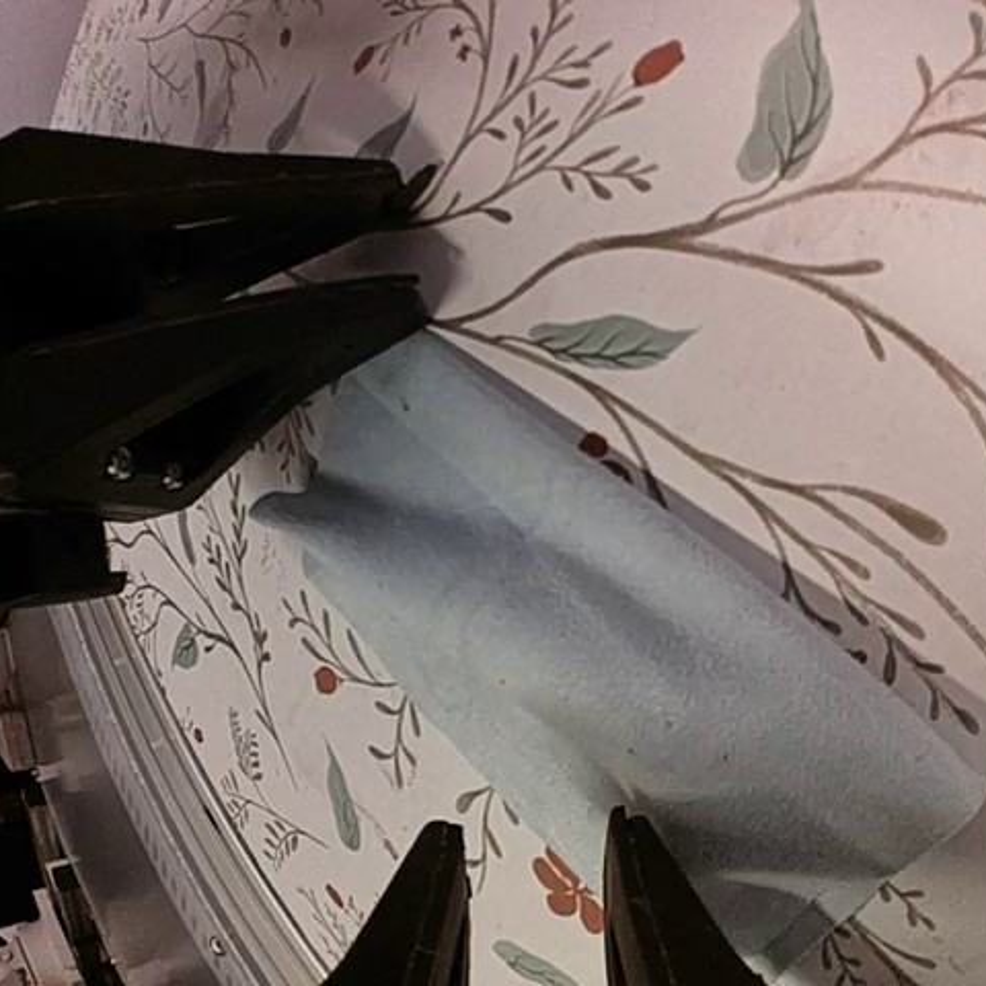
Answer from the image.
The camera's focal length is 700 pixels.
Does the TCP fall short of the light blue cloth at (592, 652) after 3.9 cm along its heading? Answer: No.
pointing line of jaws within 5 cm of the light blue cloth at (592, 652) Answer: Yes.
